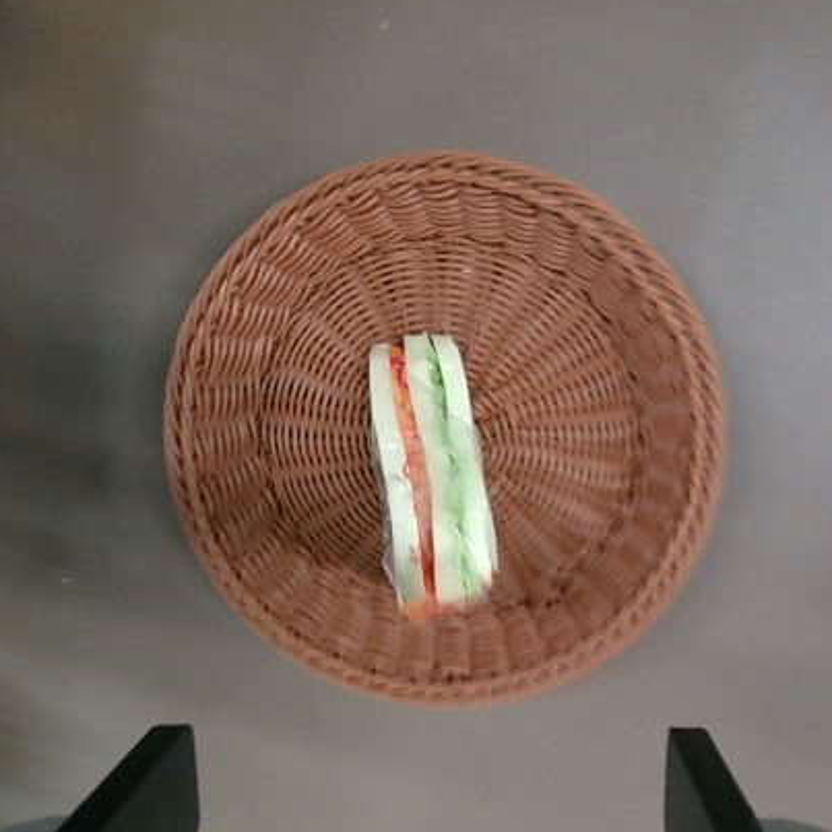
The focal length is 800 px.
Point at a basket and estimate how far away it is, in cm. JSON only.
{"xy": [589, 358], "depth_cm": 44.9}
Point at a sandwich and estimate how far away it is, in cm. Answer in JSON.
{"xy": [430, 455], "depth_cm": 39.7}
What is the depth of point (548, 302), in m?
0.442
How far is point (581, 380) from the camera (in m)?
0.450
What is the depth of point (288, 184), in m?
0.441
